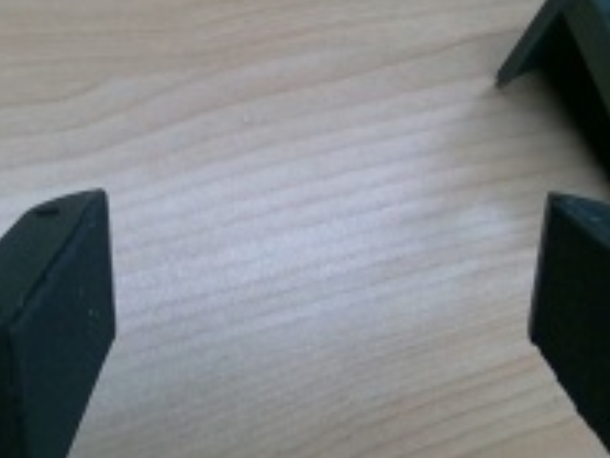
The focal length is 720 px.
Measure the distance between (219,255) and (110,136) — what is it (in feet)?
0.142

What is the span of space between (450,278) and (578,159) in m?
0.064

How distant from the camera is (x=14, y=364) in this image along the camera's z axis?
6.5cm

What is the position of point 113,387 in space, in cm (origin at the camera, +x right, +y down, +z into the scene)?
(-4.2, 3.5, 15.5)

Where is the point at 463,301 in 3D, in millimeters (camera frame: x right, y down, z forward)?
(40, 19, 188)

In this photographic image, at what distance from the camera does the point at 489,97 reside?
22.5 centimetres

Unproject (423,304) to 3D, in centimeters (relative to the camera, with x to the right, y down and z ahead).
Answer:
(3.0, 1.9, 18.5)

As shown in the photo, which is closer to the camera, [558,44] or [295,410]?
[295,410]

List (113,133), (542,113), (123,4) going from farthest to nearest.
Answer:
(542,113)
(123,4)
(113,133)

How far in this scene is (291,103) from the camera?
0.668 ft

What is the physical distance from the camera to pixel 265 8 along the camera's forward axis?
0.721 feet

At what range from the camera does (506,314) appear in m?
0.190

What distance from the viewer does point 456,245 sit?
196mm

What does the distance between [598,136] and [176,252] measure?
139mm

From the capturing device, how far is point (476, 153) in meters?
0.213

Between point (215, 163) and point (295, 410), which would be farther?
point (215, 163)

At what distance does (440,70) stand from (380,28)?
2.3 cm

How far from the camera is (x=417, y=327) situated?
0.595 feet

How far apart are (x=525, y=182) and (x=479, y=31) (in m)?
0.059

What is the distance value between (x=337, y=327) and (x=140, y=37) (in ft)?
0.328

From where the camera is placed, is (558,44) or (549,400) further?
(558,44)

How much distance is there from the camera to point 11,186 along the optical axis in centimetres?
17.0

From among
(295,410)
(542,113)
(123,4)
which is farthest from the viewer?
(542,113)
